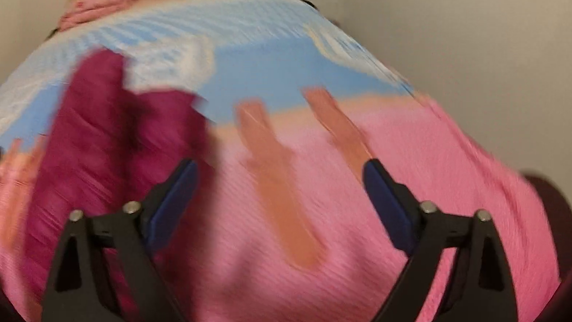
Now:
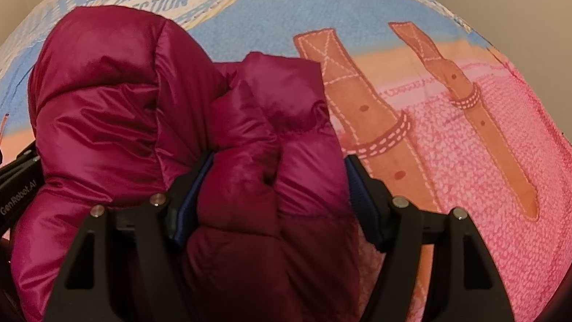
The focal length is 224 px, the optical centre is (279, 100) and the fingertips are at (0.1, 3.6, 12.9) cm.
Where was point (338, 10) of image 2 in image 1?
[273, 82]
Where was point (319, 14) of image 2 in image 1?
[258, 86]
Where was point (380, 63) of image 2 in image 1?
[285, 119]
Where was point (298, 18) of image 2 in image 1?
[245, 90]
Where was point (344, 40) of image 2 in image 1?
[267, 106]
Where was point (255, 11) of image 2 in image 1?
[219, 85]
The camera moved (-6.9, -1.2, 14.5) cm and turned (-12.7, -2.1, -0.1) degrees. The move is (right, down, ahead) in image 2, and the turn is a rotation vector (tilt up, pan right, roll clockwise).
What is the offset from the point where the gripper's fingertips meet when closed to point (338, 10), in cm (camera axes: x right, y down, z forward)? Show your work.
In image 1: (273, 82)
Lens distortion: too large to triangulate
Depth by eye ≈ 25.2 cm
Right of the camera ≈ 7.3 cm
Down from the camera ≈ -11.1 cm
From the fingertips = (right, down, depth) - fingertips = (7.3, -11.1, 25.2) - (0.1, 3.6, 12.9) = (7.2, -14.7, 12.3) cm
Would the fingertips close on that exact spot? no
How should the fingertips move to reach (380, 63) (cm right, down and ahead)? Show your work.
In image 1: (285, 119)
Lens distortion: too large to triangulate
Depth by eye ≈ 18.8 cm
Right of the camera ≈ 9.3 cm
Down from the camera ≈ -3.4 cm
From the fingertips = (right, down, depth) - fingertips = (9.3, -3.4, 18.8) - (0.1, 3.6, 12.9) = (9.2, -7.0, 5.9) cm
Would the fingertips close on that exact spot? no
